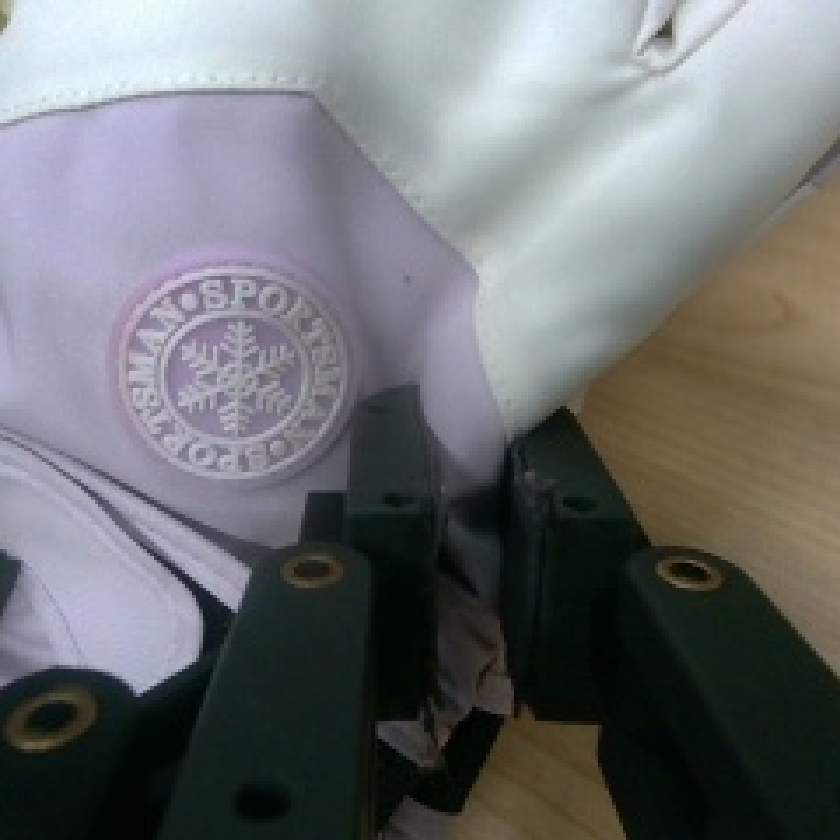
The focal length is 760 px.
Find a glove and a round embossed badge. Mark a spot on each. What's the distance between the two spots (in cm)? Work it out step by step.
Glove: at (302, 204), depth ≈ 8.0 cm
Round embossed badge: at (236, 365), depth ≈ 8.4 cm
Offset in the image plane ≈ 1.8 cm
Depth offset = 8.4 - 8.0 = 0.4 cm
Total distance = √(offset in the image plane² + depth offset²) = √(1.8² + 0.4²) = 1.8 cm
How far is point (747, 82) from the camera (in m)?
0.08
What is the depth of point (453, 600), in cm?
9.7
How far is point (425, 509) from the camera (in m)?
0.08
